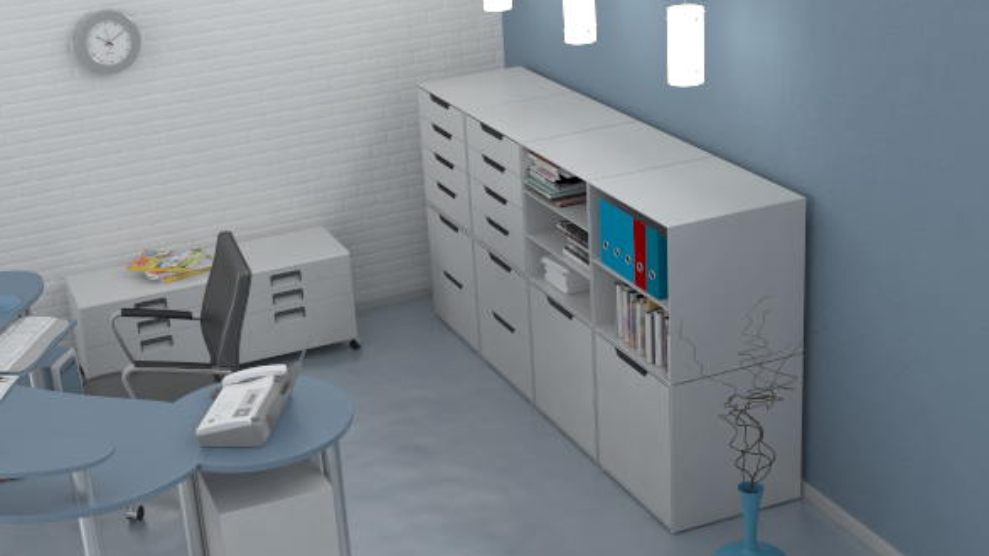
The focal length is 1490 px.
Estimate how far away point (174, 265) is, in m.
6.712
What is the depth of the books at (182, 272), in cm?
674.4
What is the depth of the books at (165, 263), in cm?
671.1
